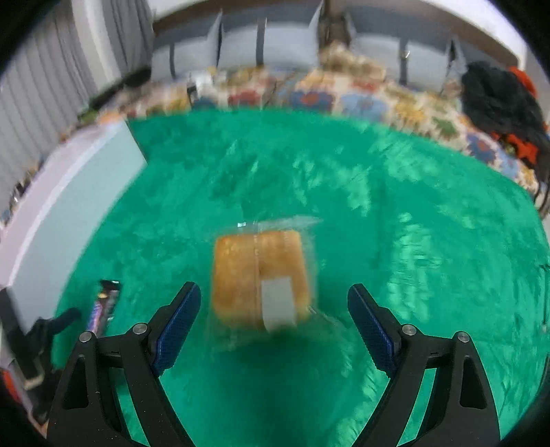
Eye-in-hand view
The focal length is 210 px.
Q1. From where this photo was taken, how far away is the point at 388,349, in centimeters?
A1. That's 6.1 cm.

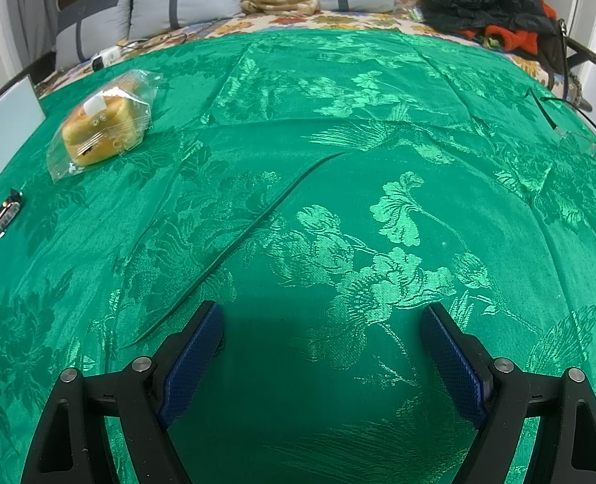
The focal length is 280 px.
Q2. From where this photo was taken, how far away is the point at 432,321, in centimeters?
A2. That's 9.8 cm.

